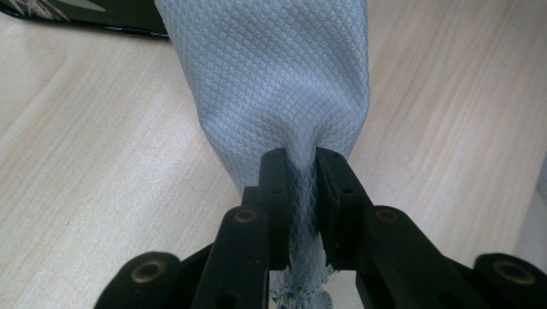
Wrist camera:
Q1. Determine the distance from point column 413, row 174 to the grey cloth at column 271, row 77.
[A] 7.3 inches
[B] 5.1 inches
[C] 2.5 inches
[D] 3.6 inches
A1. [D]

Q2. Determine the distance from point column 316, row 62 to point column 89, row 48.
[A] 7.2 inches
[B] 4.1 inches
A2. [B]

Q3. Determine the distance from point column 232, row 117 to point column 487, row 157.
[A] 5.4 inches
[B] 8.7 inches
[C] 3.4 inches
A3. [A]

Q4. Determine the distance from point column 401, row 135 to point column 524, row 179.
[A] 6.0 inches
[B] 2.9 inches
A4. [B]

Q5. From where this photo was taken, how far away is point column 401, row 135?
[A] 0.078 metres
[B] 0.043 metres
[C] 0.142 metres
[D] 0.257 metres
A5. [C]

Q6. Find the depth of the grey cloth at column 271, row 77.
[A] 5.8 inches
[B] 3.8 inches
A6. [B]

